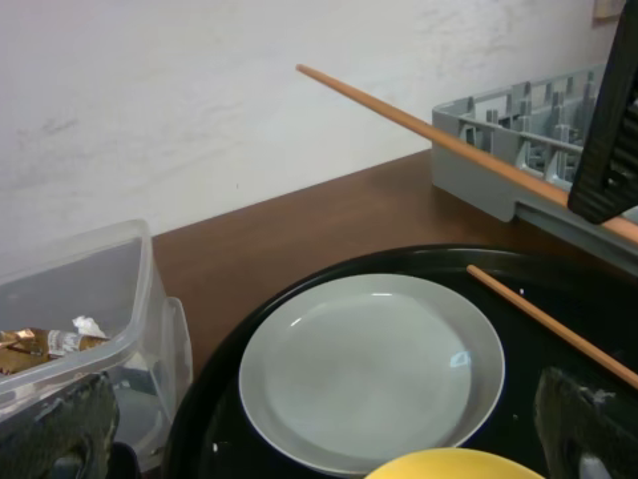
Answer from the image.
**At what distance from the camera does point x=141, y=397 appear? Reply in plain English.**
Close to 26.0 cm.

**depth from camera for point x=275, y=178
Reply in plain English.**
Close to 64.1 cm.

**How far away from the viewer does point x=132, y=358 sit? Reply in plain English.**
Point x=132, y=358 sits about 24.0 cm away.

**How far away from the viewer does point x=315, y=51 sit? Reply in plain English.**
Roughly 59.3 cm from the viewpoint.

